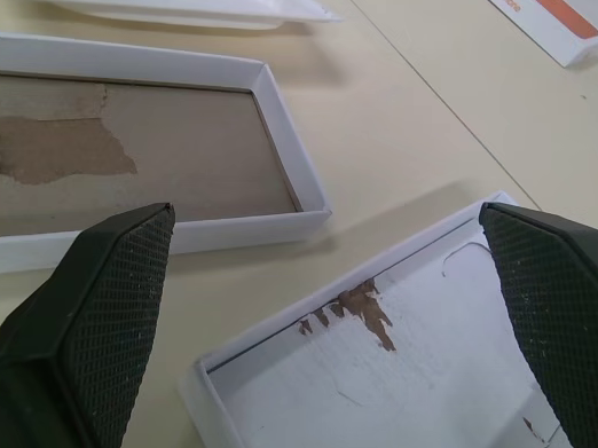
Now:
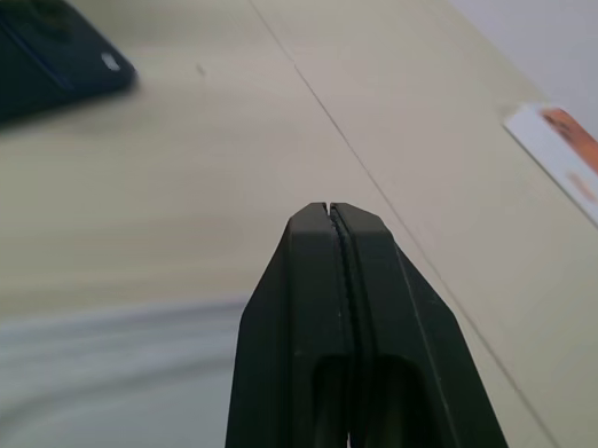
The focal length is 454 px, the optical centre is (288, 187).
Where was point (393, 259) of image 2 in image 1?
on the gripper
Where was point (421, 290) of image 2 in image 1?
on the gripper
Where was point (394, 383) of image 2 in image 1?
on the gripper
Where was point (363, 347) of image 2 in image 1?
on the gripper
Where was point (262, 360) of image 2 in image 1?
on the gripper
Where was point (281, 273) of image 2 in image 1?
on the gripper
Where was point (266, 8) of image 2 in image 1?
out of view
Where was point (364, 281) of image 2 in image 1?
on the gripper
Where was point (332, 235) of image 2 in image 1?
on the gripper
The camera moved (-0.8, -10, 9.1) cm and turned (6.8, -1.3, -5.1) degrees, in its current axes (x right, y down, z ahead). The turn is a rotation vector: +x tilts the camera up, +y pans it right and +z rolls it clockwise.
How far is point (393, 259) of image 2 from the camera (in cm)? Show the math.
Same point in image 1: it moves with the camera, so can't triangulate
Depth by eye ≈ 7.1 cm
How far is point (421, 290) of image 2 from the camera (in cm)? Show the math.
Same point in image 1: it moves with the camera, so can't triangulate
Depth by eye ≈ 7.0 cm
